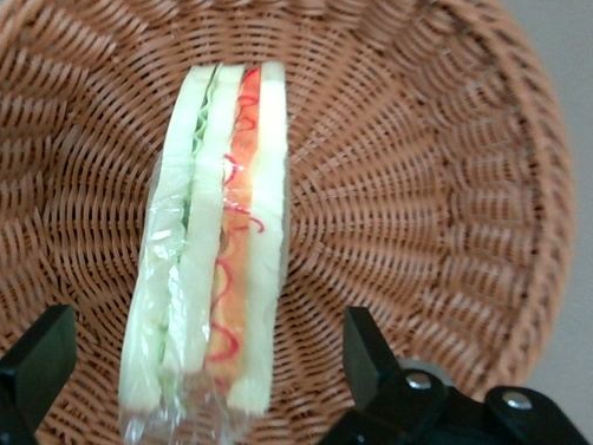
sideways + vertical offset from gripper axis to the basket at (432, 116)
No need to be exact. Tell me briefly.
You'd move 11 cm right and 7 cm up.
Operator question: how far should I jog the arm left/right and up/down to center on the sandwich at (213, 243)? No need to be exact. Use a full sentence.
The end effector points straight at the sandwich at (213, 243) after shifting 0 cm right and 3 cm up.
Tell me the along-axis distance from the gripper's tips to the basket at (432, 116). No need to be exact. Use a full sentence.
Projected onto the approach axis, the distance from the fingertips to the basket at (432, 116) comes to 9 cm.
